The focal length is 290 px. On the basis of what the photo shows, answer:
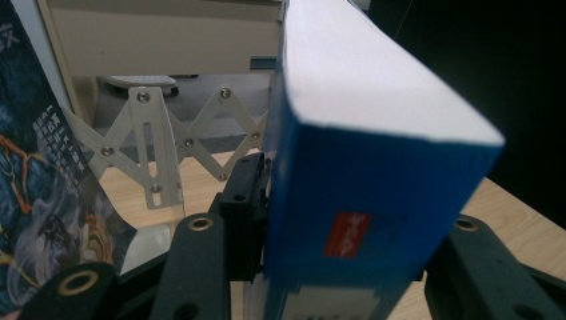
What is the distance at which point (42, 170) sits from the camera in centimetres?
17.7

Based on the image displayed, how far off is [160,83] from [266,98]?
0.68 meters

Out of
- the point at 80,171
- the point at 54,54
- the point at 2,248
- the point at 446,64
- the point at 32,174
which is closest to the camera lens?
the point at 2,248

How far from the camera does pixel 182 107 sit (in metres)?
1.78

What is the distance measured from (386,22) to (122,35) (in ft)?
3.66

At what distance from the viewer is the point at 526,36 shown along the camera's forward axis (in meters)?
0.99

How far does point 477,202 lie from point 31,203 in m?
0.50

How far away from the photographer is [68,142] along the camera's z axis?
212 mm

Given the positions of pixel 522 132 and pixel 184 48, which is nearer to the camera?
pixel 522 132

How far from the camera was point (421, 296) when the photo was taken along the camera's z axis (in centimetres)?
28.5

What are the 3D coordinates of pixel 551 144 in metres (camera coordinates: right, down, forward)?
(0.867, -0.050, 0.929)

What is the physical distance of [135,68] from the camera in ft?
4.19

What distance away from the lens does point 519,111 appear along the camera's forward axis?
101.7 cm

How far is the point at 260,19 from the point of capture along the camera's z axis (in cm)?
134.8

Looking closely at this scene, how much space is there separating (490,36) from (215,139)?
50.82 inches

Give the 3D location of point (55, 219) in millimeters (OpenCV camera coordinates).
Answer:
(-145, 38, 182)

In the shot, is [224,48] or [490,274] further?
[224,48]

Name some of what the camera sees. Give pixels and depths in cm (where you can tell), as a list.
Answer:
- blue book (373,200)
- dark-covered book (34,200): 16.5 cm
